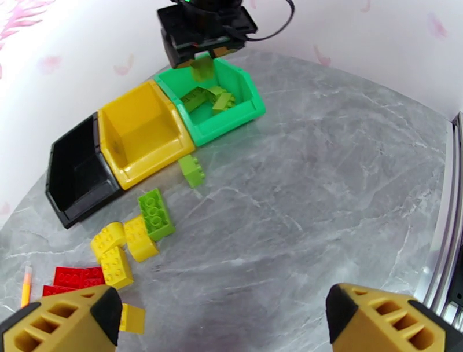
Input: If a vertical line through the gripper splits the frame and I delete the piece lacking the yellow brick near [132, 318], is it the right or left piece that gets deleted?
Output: Right.
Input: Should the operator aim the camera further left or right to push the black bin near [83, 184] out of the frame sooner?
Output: Right.
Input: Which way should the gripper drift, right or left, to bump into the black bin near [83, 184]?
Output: Left.
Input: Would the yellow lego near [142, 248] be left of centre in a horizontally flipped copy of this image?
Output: No.
